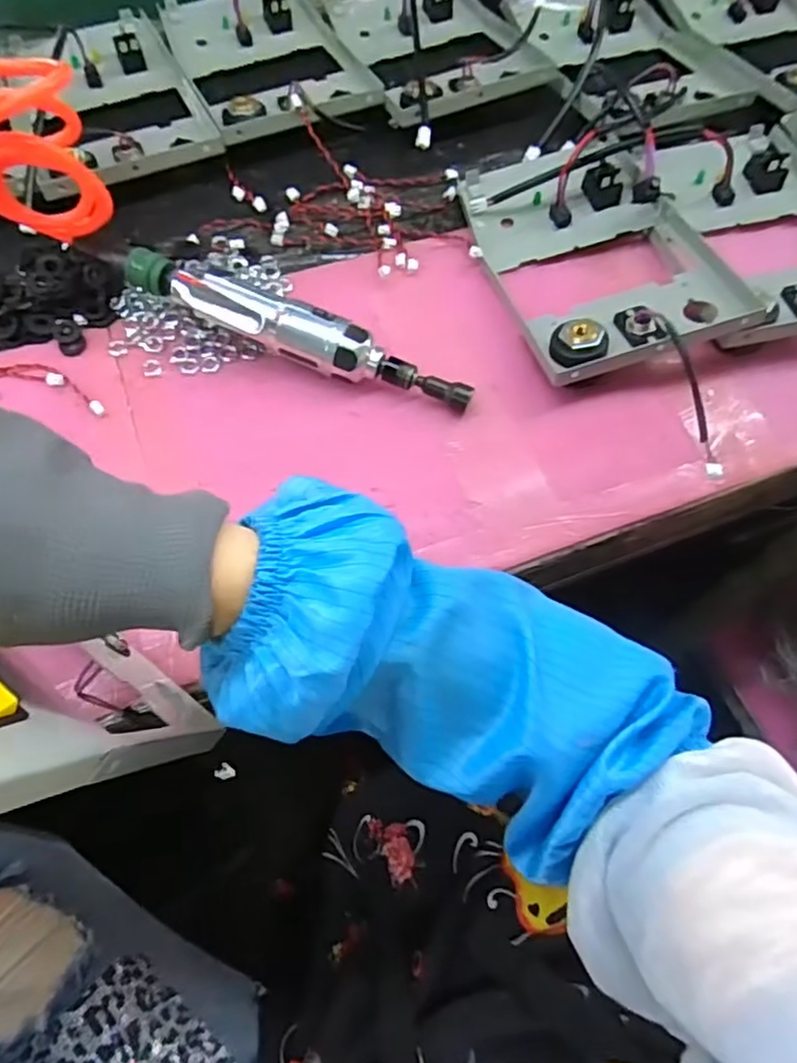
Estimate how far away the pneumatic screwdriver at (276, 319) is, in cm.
44.7
